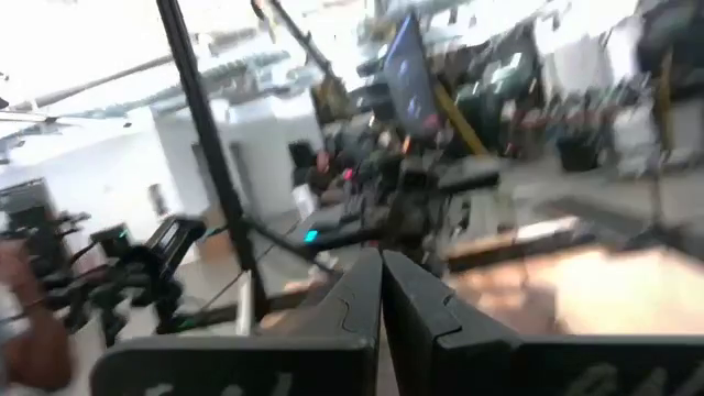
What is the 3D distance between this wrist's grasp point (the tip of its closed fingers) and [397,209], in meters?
0.485

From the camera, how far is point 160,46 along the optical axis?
394.3cm

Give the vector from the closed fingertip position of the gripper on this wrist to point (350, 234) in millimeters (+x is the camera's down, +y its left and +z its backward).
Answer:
(93, 9, -998)

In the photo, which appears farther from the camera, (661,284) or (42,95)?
(42,95)

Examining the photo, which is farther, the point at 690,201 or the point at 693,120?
the point at 693,120

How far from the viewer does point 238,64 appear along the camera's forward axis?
4.353 m

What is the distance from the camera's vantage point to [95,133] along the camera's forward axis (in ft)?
13.806

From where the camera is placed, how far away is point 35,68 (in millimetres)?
3686

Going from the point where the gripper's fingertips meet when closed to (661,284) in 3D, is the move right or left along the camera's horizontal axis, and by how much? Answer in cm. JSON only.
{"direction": "right", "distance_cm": 39.7}

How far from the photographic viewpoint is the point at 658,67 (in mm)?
3363

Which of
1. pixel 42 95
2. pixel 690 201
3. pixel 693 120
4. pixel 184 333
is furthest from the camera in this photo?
pixel 42 95

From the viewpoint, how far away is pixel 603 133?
3855mm

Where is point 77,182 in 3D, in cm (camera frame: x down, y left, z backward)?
(-20.2, 328.3, -426.1)

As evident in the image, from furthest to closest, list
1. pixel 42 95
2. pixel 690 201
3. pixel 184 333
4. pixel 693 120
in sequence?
pixel 42 95 > pixel 693 120 > pixel 690 201 > pixel 184 333

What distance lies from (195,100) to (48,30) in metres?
4.174

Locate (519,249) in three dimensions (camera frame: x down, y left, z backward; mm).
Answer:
(106, -358, -748)

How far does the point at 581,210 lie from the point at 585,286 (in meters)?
3.039

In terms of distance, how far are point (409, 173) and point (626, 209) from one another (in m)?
3.054

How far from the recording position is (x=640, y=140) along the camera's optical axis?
11.814ft

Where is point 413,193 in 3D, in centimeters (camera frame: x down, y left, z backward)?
(-1.0, -10.6, -60.2)

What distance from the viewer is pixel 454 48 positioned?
434.5 cm

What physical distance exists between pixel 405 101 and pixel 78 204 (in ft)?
15.166

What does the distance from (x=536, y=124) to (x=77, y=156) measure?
219.49 inches

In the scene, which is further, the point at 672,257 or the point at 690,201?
the point at 690,201

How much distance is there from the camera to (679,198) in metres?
2.756

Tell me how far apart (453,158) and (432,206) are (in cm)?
91.6

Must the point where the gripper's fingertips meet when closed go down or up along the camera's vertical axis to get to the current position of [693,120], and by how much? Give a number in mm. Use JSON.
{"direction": "up", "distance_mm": 741}
